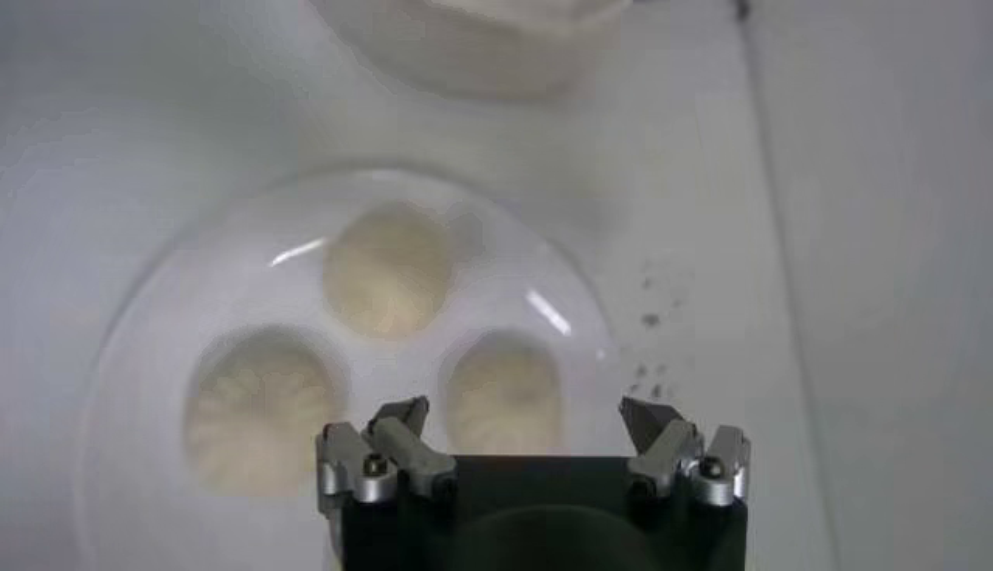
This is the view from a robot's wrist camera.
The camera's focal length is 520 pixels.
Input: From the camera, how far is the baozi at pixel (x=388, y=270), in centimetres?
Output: Somewhere near 33.8 centimetres.
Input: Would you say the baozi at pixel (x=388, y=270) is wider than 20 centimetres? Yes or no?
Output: no
